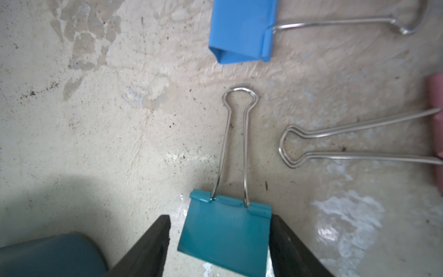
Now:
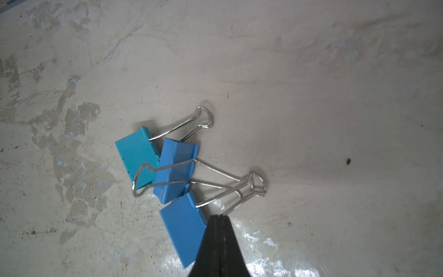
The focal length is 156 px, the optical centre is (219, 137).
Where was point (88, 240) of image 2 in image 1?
[99, 87]
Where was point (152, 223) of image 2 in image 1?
[193, 36]
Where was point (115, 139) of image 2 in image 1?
out of view
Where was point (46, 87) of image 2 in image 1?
out of view
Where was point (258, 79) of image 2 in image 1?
out of view
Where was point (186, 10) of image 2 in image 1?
out of view
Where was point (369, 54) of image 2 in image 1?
out of view
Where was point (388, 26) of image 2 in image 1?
out of view
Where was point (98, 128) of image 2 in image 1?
out of view
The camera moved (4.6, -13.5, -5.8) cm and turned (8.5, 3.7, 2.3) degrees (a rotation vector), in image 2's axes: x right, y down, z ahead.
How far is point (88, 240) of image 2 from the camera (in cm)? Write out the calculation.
In image 1: (99, 87)
Lens distortion: small, but non-square pixels can throw off triangulation
Depth ~ 19.1 cm
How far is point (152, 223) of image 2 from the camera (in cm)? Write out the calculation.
In image 1: (193, 36)
Lens distortion: small, but non-square pixels can throw off triangulation
Depth ~ 17.0 cm
